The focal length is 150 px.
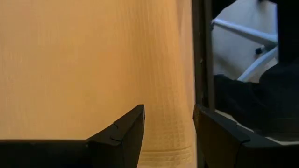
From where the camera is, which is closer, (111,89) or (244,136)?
(244,136)

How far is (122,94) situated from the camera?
143mm

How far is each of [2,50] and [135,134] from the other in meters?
0.156

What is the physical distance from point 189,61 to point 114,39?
0.075 meters

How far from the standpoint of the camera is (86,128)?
5.60 inches

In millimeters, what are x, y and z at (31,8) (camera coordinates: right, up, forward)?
(-112, 73, 142)

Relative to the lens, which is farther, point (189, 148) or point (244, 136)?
point (189, 148)

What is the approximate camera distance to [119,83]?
0.143 m

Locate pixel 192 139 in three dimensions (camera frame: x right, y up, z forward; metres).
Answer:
(0.039, -0.049, 0.141)

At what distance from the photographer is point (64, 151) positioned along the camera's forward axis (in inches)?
1.43

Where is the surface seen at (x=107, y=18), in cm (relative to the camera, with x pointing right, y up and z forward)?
(-4.1, 6.5, 14.5)

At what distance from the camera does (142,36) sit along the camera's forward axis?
0.142 metres

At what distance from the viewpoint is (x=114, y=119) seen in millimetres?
142

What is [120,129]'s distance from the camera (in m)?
0.067

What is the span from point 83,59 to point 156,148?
0.109 meters

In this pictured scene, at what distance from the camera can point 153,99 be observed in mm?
141

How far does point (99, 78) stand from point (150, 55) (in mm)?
54

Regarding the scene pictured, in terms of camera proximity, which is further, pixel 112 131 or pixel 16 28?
pixel 16 28

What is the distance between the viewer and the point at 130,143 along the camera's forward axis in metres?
0.069

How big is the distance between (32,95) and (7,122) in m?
0.034

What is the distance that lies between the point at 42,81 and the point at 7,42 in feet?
0.156
